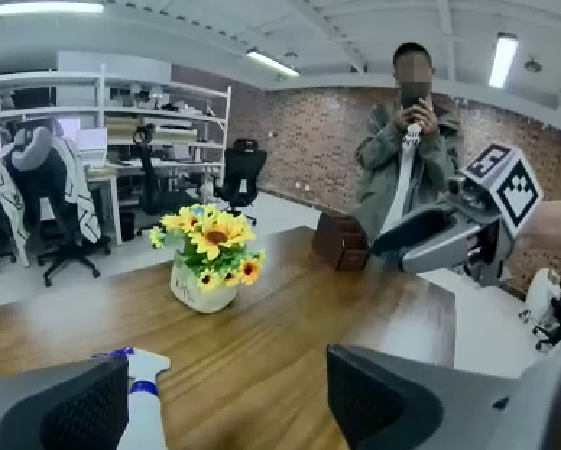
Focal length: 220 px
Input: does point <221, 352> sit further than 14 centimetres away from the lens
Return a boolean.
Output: True
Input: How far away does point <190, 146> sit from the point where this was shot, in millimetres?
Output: 3023
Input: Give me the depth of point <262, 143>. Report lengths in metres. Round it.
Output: 4.86
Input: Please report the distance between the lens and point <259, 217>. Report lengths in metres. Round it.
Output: 3.25
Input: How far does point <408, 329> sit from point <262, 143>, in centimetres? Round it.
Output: 493
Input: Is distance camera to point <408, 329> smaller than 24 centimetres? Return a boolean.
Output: False
